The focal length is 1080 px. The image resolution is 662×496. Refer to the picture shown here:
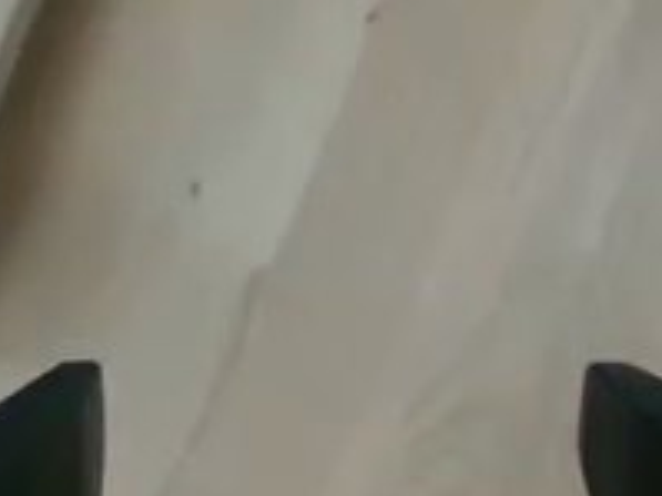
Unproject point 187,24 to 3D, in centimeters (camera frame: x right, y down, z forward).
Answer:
(-5.2, -8.0, 38.4)

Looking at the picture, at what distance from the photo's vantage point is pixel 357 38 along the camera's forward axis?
36.9 cm

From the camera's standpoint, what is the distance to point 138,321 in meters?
0.379

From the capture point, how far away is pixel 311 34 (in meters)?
0.373

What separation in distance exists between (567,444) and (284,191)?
12.4 centimetres

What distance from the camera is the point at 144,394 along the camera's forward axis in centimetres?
37.6

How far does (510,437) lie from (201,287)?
115 mm

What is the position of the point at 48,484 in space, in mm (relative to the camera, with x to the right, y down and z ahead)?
(-22, 18, 82)

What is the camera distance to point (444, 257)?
355 mm

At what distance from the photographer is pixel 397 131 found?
362 mm

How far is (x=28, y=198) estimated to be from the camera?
393mm

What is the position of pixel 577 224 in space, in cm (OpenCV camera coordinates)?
(7.7, -0.8, 34.6)

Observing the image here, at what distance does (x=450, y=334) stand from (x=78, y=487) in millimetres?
269

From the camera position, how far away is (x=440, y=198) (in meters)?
0.357

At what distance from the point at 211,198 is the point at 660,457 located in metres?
0.295

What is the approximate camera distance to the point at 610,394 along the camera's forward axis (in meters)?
0.104

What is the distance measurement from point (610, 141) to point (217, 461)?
16.7cm

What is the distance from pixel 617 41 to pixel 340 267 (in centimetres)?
11.5
